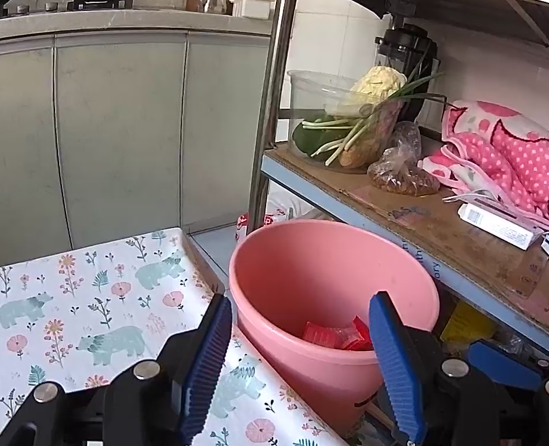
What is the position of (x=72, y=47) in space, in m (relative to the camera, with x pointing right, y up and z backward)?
(-0.539, 0.450, -0.744)

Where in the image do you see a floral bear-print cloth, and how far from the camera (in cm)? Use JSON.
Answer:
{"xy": [15, 329], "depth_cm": 27.5}

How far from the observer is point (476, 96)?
0.681 m

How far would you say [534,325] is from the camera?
330mm

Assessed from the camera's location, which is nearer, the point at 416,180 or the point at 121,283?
the point at 121,283

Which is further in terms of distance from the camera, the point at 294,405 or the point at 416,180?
the point at 416,180

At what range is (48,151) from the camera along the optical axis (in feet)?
2.740

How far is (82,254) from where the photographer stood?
37.4 cm

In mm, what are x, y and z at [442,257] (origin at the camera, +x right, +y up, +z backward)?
(217, -46, -428)

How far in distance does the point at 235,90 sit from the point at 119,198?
20.04 inches

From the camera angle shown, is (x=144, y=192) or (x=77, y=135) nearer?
(x=77, y=135)

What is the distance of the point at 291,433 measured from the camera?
0.776 ft

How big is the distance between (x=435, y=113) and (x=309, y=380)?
714 millimetres

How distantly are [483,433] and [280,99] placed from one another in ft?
2.228

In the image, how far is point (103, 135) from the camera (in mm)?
922

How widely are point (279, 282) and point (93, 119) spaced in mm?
764

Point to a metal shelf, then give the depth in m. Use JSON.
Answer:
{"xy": [479, 236], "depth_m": 0.461}

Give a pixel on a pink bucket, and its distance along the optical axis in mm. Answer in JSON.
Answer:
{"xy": [334, 277], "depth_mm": 475}

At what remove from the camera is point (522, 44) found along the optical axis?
0.554 meters

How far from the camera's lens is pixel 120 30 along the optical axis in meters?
0.801
